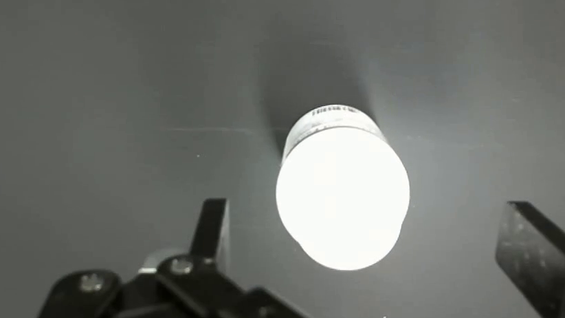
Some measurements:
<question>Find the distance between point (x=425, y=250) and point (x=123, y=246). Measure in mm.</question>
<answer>183 mm</answer>
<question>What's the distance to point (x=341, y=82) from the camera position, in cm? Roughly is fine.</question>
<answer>Roughly 28 cm.</answer>
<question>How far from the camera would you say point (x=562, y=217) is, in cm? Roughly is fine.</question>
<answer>I'd estimate 29 cm.</answer>
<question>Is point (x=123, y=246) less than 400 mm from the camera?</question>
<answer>Yes.</answer>
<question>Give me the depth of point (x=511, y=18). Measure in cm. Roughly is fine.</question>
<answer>About 26 cm from the camera.</answer>
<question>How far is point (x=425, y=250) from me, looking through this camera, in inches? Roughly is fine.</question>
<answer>It's 12 in away.</answer>
